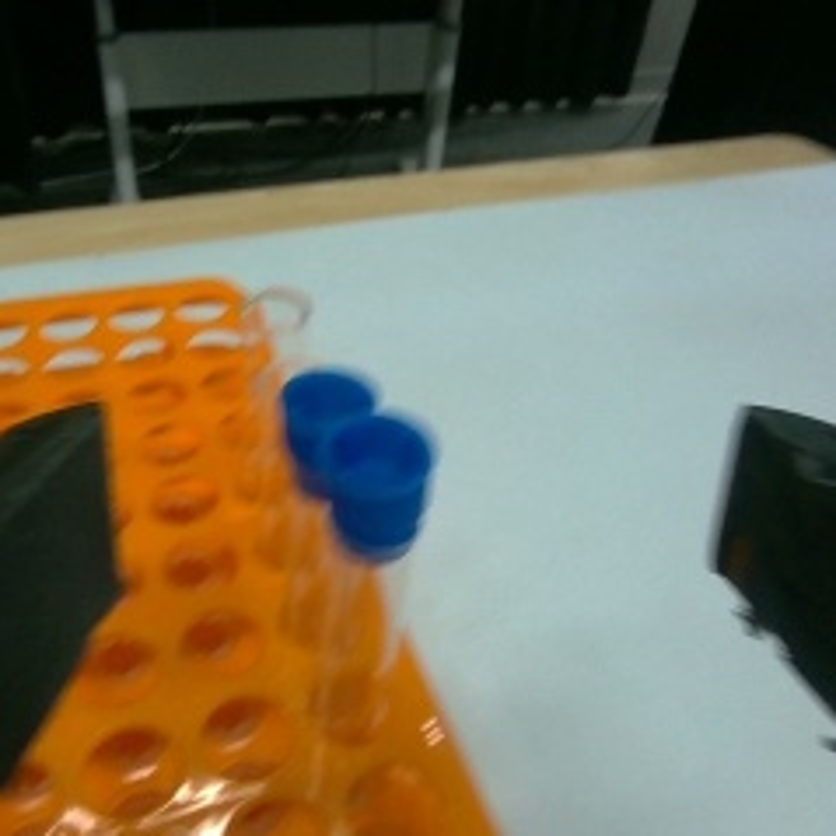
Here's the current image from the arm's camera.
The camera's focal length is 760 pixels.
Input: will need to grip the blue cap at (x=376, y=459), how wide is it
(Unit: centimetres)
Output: 1.3 cm.
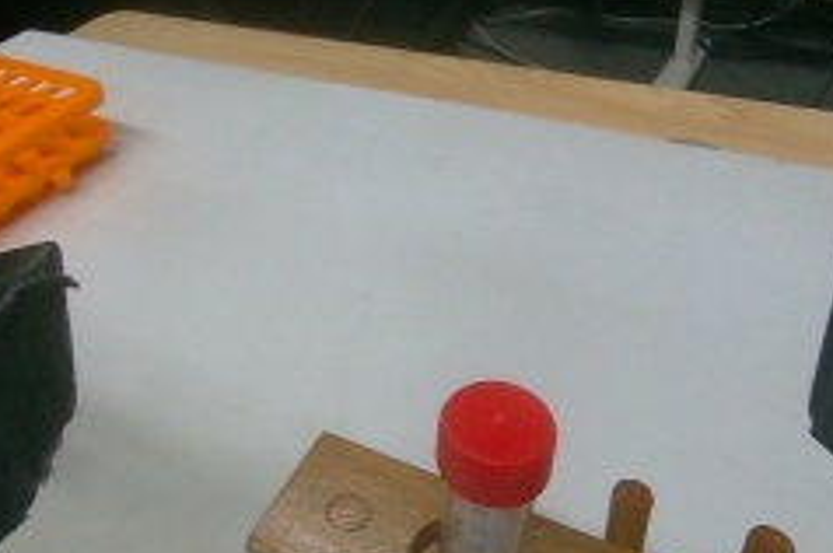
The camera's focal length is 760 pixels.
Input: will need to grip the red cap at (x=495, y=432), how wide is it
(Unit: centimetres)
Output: 1.9 cm.
